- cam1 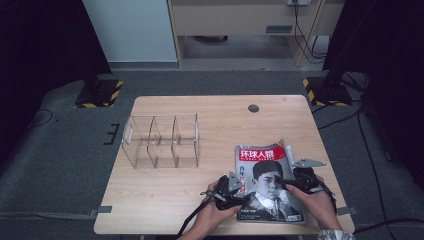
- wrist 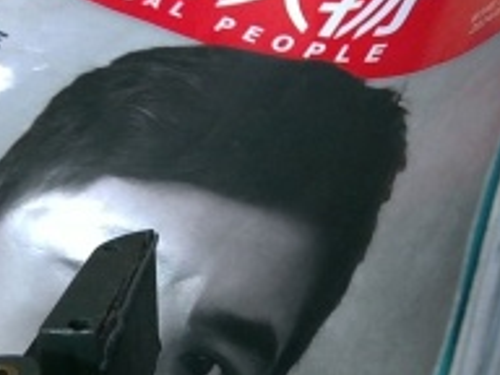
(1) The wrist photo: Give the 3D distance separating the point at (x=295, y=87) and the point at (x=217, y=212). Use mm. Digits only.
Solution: 48
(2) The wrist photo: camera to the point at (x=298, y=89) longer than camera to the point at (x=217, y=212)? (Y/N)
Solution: Y
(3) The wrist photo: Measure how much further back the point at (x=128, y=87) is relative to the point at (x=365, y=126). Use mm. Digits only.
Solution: 38
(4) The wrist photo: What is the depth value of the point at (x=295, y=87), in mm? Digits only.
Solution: 145
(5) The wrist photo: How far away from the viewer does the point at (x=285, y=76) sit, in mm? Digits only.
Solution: 150
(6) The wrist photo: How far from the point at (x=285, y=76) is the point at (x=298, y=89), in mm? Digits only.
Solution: 9
